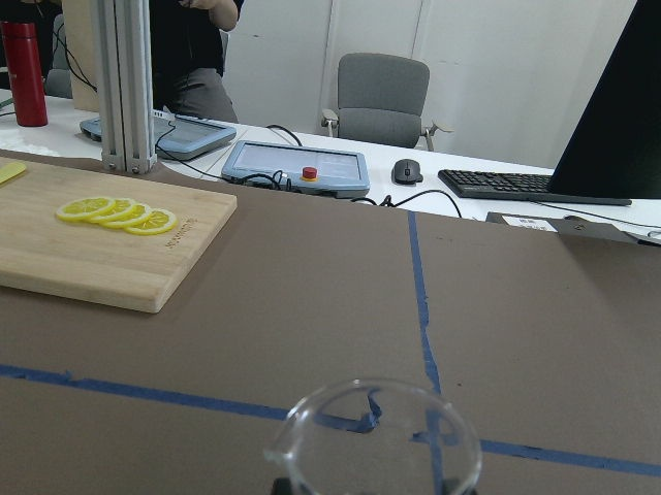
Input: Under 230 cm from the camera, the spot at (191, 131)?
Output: Yes
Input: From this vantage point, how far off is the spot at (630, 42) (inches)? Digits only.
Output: 23.7
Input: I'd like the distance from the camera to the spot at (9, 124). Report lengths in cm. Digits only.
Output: 109.9
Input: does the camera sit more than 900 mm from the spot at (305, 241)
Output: No
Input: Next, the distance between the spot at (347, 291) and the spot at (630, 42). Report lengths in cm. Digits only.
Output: 48.7
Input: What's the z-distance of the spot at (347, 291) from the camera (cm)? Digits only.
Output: 48.3
